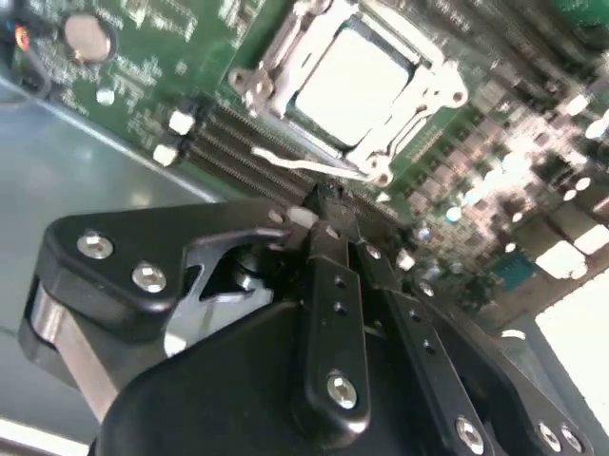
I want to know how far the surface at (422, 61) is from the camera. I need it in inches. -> 7.0
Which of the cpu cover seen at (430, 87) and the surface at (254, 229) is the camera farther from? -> cpu cover seen at (430, 87)
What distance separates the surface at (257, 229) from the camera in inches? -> 4.0
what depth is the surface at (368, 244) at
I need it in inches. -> 5.0
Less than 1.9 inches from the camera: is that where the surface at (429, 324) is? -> no
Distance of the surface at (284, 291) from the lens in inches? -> 4.4
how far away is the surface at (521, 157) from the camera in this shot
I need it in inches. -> 8.0
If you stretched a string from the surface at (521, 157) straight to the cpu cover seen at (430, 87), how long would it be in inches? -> 2.7
